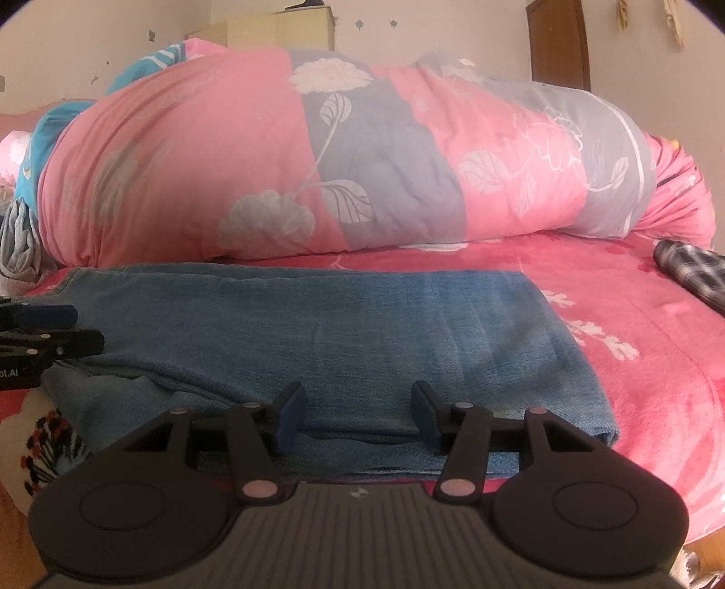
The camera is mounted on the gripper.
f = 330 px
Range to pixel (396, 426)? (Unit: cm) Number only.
13.3
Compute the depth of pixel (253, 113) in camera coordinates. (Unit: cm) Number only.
31.5
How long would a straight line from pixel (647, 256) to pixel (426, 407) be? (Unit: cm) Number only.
57.4
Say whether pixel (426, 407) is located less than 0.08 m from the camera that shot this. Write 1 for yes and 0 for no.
0
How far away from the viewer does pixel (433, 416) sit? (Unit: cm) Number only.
10.1
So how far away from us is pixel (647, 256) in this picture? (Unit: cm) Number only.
41.9
